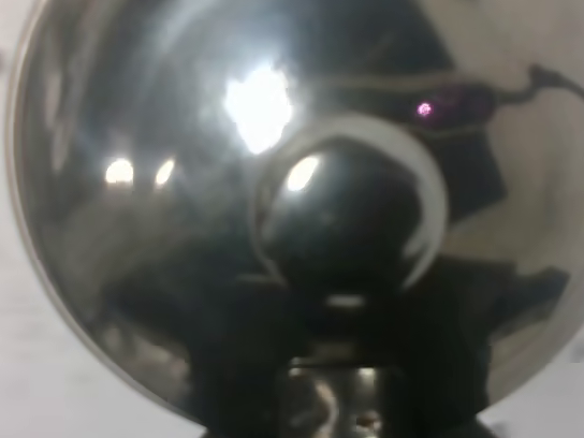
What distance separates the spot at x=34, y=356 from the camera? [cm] About 25.8 centimetres.
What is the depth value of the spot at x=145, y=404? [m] About 0.273 metres.
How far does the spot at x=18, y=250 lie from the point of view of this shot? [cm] About 25.5 centimetres.
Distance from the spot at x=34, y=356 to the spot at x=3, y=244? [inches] About 1.8 inches.
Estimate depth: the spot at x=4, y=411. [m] About 0.255 metres.
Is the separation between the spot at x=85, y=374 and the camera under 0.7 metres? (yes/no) Yes.
